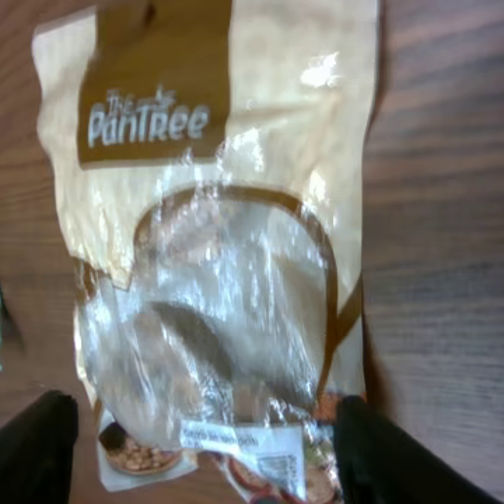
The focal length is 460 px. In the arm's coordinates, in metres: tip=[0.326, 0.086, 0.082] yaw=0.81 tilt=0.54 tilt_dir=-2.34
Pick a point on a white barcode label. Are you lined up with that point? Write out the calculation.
White barcode label: pixel (266, 447)
Where the gripper would land: (336, 266)
Offset right in the picture ≈ -0.010 m
Offset up in the picture ≈ -0.065 m
Picture right, in the arm's axes = (cos(yaw), sin(yaw)) = (cos(0.81), sin(0.81)) = (0.689, 0.724)
Picture up, in the arm's axes = (-sin(yaw), cos(yaw)) = (-0.724, 0.689)
Move = offset right · picture right + offset up · picture up = -0.010 · (0.689, 0.724) + (-0.065) · (-0.724, 0.689) = (0.040, -0.052) m
New position = tip + move = (0.326, 0.086) + (0.040, -0.052) = (0.366, 0.034) m
Length of the move = √(0.040² + (-0.052)²) = 0.066 m
Lined up (within 0.02 m)? 0.066 ≥ 0.02, so no
